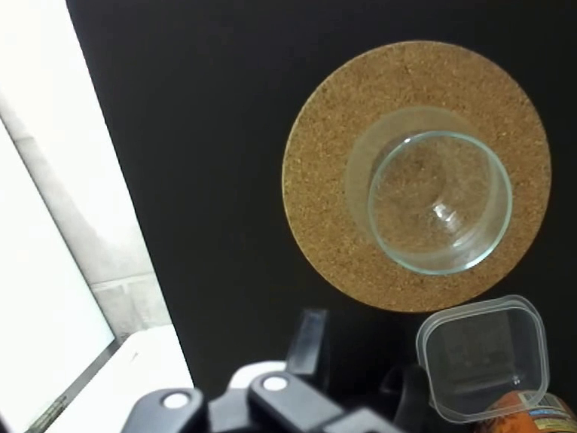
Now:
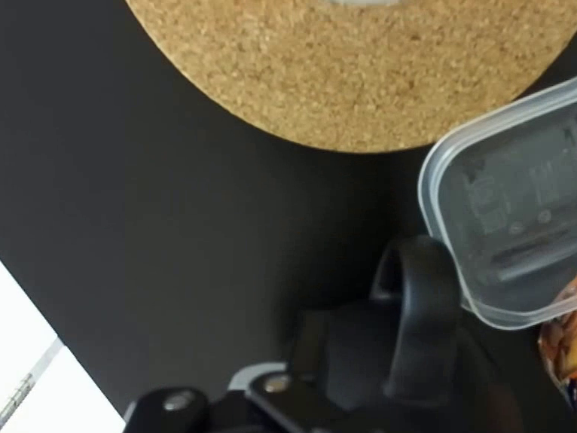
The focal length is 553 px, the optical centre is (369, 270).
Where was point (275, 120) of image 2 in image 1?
[347, 287]
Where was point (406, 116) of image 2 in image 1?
[416, 296]
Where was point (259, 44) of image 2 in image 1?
[348, 250]
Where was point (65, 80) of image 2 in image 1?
[243, 248]
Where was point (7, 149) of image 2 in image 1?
[201, 276]
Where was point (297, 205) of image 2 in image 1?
[347, 330]
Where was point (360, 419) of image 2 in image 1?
on the gripper
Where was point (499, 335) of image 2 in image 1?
[448, 426]
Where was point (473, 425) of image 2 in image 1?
out of view
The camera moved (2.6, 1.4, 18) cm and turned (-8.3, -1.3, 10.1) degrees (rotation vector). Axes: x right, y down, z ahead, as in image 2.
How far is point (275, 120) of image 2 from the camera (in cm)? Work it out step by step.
Match in image 1: (347, 287)
Lens distortion: small
Without the rotation = (347, 287) rotated by (8.3, 1.3, -10.1) degrees = (356, 210)
Disparity in y = 210 − 120 = 90 px
Pixels from centre = 210 − 270 = -60 px
Depth = (focal length × move down − pixels from centre × move ahead) / disparity = (553 × 1.4 − (-60) × 18) / 90 = (774.2 − (-1080)) / 90 = 1854.2 / 90 = 20.6 cm
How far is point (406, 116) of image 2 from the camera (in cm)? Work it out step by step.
Match in image 1: (416, 296)
Lens distortion: small
Without the rotation = (416, 296) rotated by (8.3, 1.3, -10.1) degrees = (426, 206)
Disparity in y = 206 − 116 = 90 px
Pixels from centre = 206 − 270 = -64 px
Depth = (focal length × move down − pixels from centre × move ahead) / disparity = (553 × 1.4 − (-64) × 18) / 90 = (774.2 − (-1152)) / 90 = 1926.2 / 90 = 21.4 cm
